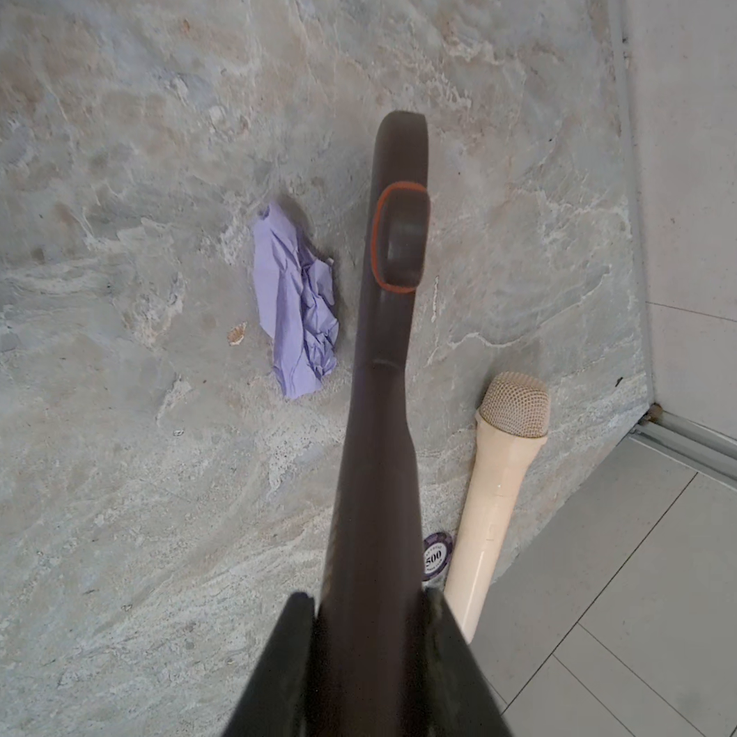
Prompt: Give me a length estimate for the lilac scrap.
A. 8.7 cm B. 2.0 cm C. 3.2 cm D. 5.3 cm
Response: A

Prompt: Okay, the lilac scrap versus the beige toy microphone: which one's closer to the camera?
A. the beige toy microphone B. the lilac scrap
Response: B

